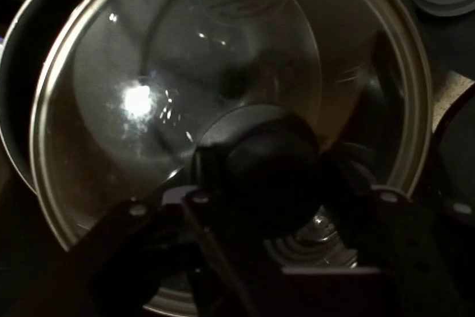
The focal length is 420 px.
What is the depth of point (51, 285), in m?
0.089
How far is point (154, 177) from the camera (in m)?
0.203
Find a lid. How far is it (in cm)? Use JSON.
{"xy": [243, 18], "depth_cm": 19.1}
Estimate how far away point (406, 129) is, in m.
0.202
